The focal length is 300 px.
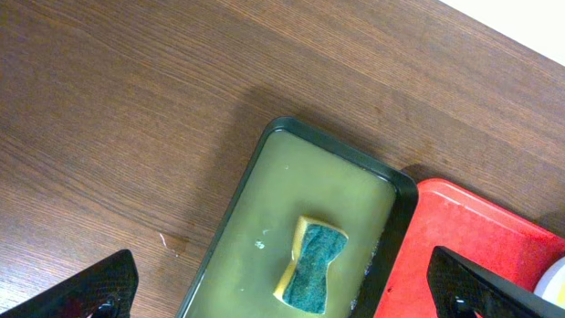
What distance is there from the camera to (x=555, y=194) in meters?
0.407

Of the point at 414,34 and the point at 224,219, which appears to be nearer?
the point at 224,219

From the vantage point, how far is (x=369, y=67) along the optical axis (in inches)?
14.96

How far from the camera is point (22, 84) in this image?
1.032 ft

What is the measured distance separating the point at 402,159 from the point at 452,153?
0.073 meters

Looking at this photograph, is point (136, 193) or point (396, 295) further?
point (396, 295)

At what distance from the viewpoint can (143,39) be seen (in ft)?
1.112

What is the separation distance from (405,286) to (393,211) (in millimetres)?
93

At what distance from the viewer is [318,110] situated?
36.3cm

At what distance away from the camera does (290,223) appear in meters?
0.341

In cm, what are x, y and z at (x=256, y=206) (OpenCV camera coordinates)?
(-2.9, 5.3, 33.6)

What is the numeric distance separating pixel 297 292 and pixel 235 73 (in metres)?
0.255

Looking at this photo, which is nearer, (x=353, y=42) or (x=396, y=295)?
(x=396, y=295)

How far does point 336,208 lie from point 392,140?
0.376 feet

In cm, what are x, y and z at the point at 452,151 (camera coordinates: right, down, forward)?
(22.4, -1.0, 38.7)

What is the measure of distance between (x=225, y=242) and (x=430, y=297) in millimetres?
259

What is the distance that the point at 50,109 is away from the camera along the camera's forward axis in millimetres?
316

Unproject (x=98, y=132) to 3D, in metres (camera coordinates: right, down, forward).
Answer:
(-0.200, -0.028, 0.321)

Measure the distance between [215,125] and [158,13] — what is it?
0.488 feet

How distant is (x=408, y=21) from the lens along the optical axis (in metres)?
0.396

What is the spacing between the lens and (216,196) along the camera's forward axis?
1.096 feet
